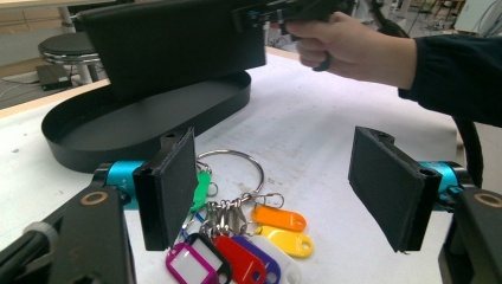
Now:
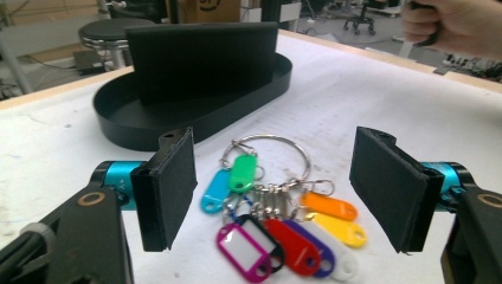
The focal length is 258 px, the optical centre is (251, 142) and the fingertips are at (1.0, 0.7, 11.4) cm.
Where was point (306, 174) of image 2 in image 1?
[259, 188]
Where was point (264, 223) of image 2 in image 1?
[213, 240]
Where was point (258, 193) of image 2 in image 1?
[211, 210]
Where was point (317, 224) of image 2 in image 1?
[266, 237]
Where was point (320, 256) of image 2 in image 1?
[266, 269]
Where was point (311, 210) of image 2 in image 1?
[262, 223]
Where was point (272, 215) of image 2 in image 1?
[222, 232]
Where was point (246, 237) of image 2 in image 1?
[195, 256]
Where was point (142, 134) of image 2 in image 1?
[97, 156]
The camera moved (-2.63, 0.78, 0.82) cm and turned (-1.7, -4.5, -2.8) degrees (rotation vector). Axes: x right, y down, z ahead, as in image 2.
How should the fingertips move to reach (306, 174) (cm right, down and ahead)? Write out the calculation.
Same point in image 1: (259, 188)
Lens distortion: small
With the camera's turn undone = (259, 188) rotated by (1.7, 4.5, 2.8) degrees = (277, 181)
Shift in x = 277 - 306 = -29 px
Pixels from centre = 277 - 251 = 26 px
Depth = (focal length × move right - pixels from centre × move ahead) / shift = (258 × (-2.63) - 26 × 0.82) / (-29) = (-678.54 - 21.32) / (-29) = -699.86 / (-29) = 24.1 cm
Right of the camera = (x - centre x) × depth / focal length = (306 - 251) × 24.1 / 258 = 5.1 cm
Down from the camera = (y - centre y) × depth / focal length = (174 - 142) × 24.1 / 258 = 3.0 cm
From the fingertips = (right, down, depth) - fingertips = (5.1, 3.0, 24.1) - (1.0, 0.7, 11.4) = (4.1, 2.3, 12.7) cm
Between the fingers? no
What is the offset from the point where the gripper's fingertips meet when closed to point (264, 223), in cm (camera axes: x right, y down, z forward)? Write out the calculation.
Same point in image 1: (213, 240)
Lens distortion: small
With the camera's turn undone = (213, 240) rotated by (1.7, 4.5, 2.8) degrees = (229, 229)
Shift in x = 229 - 264 = -35 px
Pixels from centre = 229 - 251 = -22 px
Depth = (focal length × move right - pixels from centre × move ahead) / shift = (258 × (-2.63) - (-22) × 0.82) / (-35) = (-678.54 - (-18.04)) / (-35) = -660.5 / (-35) = 18.9 cm
Right of the camera = (x - centre x) × depth / focal length = (264 - 251) × 18.9 / 258 = 1.0 cm
Down from the camera = (y - centre y) × depth / focal length = (223 - 142) × 18.9 / 258 = 5.9 cm
From the fingertips = (right, down, depth) - fingertips = (1.0, 5.9, 18.9) - (1.0, 0.7, 11.4) = (0.0, 5.2, 7.5) cm
Between the fingers? no
